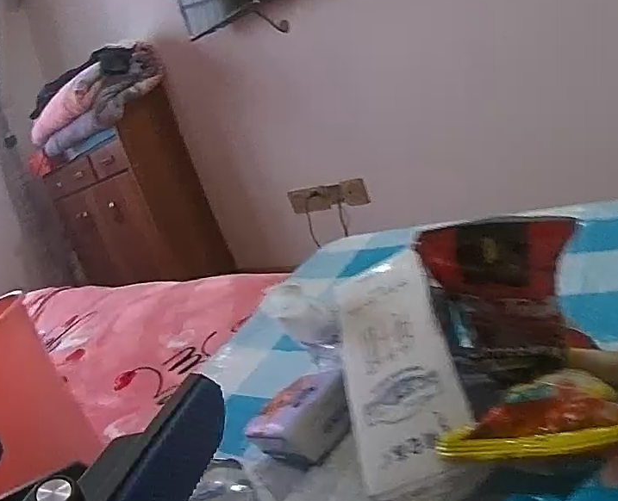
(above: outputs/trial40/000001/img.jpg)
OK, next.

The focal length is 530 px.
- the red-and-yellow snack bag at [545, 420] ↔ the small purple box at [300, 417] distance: 12.9 centimetres.
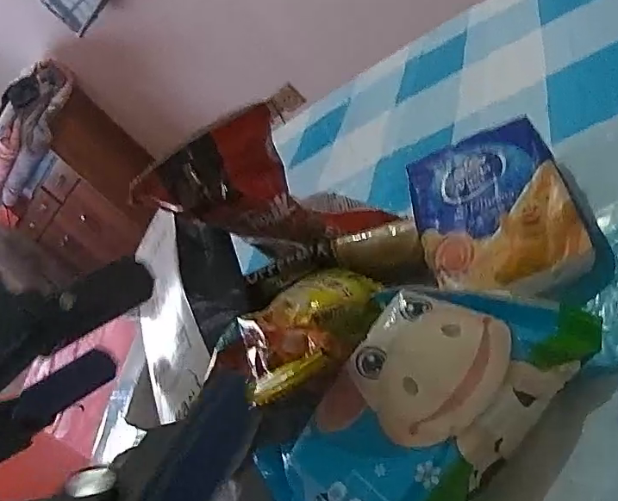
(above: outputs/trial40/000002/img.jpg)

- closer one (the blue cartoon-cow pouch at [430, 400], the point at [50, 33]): The blue cartoon-cow pouch at [430, 400].
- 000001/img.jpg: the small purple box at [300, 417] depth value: 26.3 centimetres.
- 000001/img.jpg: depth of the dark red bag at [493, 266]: 23.4 centimetres.
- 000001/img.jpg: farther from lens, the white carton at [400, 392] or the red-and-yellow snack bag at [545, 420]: The white carton.
